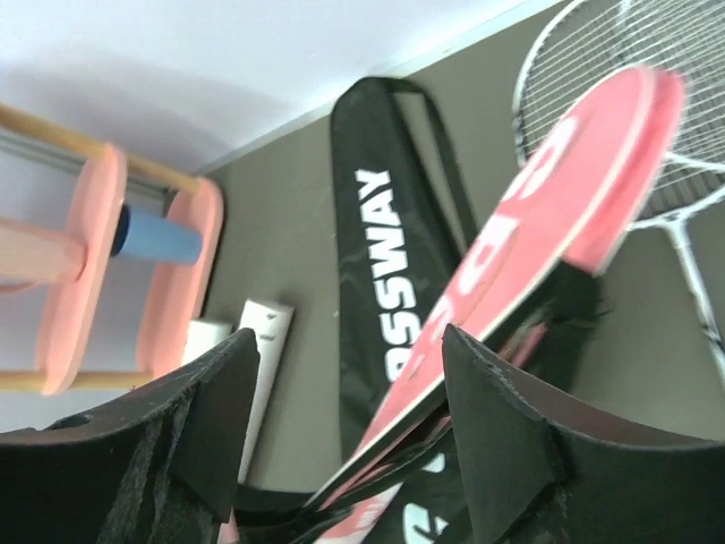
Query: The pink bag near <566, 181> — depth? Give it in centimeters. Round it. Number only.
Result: 23
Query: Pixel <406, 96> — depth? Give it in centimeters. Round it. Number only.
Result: 56
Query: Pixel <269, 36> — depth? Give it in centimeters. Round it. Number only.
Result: 56
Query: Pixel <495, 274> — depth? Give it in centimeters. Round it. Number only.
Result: 26
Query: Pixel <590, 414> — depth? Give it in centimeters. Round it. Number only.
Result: 8
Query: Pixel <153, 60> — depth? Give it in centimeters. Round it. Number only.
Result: 61
